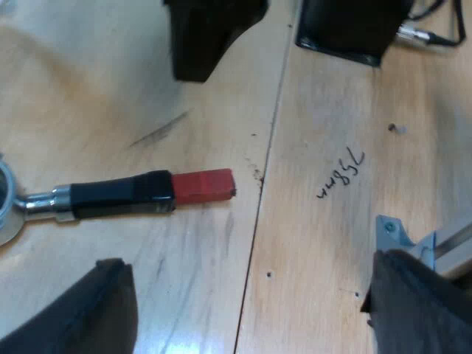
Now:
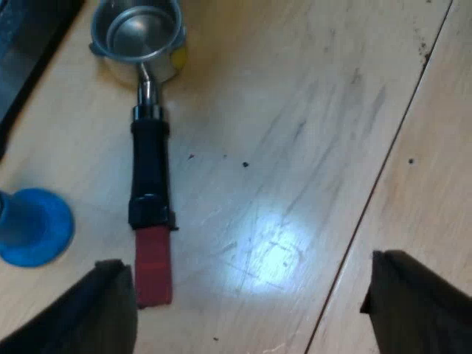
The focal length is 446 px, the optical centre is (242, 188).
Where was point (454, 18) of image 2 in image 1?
[276, 145]
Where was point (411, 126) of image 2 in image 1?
[261, 242]
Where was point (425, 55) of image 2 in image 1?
[260, 179]
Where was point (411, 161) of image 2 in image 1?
[269, 274]
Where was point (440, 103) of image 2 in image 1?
[281, 217]
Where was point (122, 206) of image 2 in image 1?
out of view
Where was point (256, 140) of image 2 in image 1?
hidden
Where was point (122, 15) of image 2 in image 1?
out of view
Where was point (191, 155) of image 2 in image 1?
hidden
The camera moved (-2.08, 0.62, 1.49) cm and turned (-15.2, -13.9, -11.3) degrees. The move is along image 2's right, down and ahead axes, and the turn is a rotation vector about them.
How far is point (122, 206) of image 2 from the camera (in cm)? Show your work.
In image 1: out of view, so can't triangulate
Depth ≈ 30.4 cm
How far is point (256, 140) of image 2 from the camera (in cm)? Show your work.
In image 1: hidden, so can't triangulate
Depth ≈ 31.6 cm
